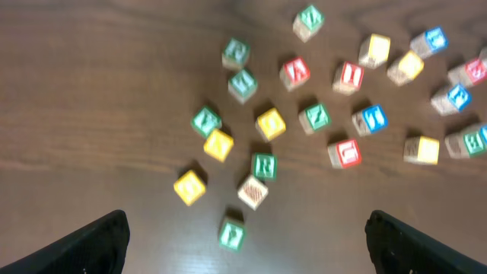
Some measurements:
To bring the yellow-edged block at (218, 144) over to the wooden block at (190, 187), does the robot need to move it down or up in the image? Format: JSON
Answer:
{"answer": "down"}
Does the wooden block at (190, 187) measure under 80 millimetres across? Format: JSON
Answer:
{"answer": true}
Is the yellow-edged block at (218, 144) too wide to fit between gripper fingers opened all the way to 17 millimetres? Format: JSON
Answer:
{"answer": true}
